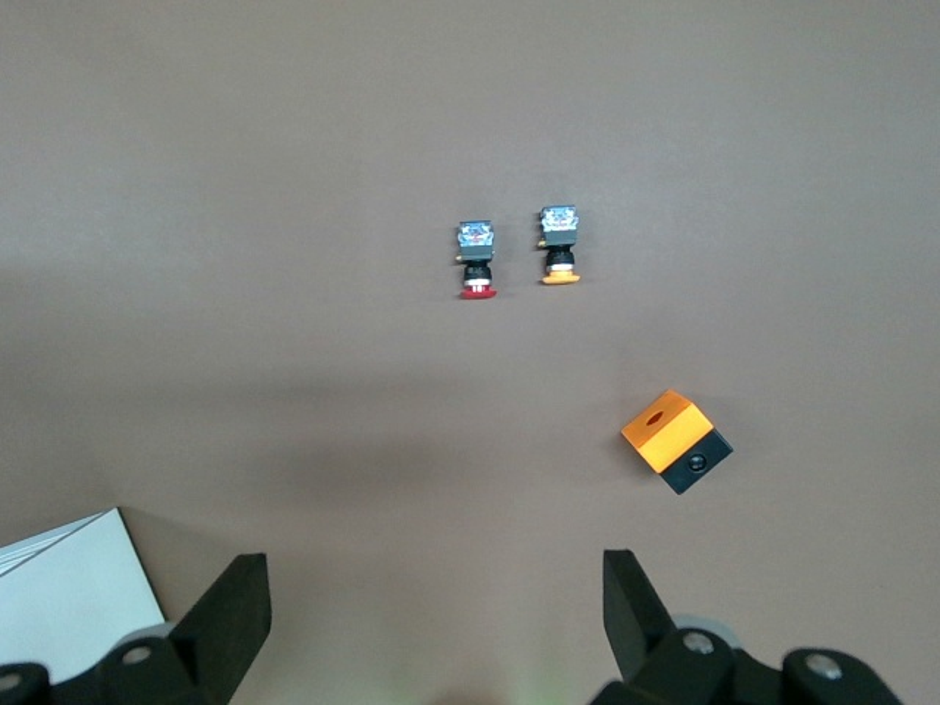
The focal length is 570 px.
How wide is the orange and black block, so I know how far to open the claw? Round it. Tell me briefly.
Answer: I'd say 9cm.
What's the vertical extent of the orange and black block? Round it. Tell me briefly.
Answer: Its top is 7cm up.
